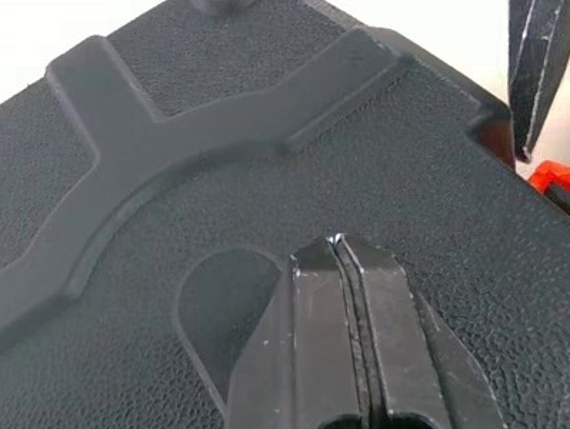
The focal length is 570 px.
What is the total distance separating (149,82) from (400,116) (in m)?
0.071

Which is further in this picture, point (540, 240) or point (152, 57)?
point (152, 57)

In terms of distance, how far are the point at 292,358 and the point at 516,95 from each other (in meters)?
0.104

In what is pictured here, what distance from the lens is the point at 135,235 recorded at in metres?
0.127

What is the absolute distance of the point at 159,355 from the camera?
108mm

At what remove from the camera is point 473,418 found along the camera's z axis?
59 millimetres

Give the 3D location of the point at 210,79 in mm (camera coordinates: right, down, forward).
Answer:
(-19, -35, 149)

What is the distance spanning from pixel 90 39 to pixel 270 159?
79 mm

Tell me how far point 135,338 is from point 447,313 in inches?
2.37

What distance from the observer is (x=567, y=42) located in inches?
5.35

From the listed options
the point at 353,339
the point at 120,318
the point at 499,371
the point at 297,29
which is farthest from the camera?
the point at 297,29

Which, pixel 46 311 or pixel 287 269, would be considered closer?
pixel 287 269

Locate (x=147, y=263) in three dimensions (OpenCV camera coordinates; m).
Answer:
(-0.029, 0.011, 0.121)

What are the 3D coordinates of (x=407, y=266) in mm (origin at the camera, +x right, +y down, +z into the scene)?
(23, 10, 106)

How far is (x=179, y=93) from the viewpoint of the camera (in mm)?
149

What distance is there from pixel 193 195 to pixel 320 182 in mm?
29

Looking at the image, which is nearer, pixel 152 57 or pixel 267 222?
pixel 267 222

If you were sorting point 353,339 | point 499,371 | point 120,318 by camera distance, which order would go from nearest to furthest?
point 353,339 → point 499,371 → point 120,318

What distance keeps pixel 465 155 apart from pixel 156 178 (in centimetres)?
6.8

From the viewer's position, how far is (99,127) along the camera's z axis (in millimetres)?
149

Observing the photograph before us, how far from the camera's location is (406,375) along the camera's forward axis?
2.44 inches

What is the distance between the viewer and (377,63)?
0.132m

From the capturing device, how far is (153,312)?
11.4 cm
